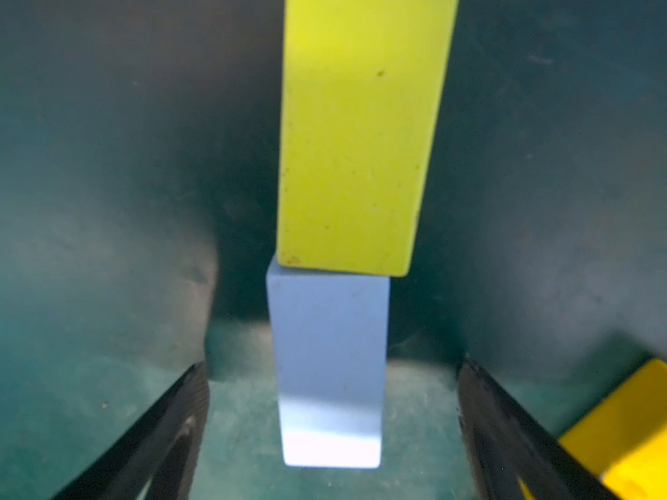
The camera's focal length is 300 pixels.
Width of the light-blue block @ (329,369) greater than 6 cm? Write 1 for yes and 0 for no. 0
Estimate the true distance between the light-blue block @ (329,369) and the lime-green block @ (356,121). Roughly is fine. 6 cm
